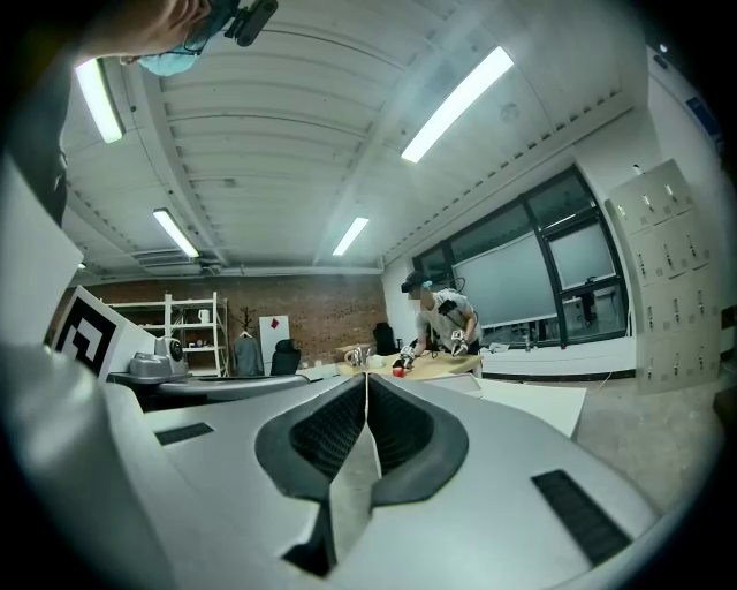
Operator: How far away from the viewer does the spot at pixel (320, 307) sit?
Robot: 3.93 meters
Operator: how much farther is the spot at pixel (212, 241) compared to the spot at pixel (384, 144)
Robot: 0.69 meters
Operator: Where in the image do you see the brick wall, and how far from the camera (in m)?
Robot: (310, 318), 3.77 meters
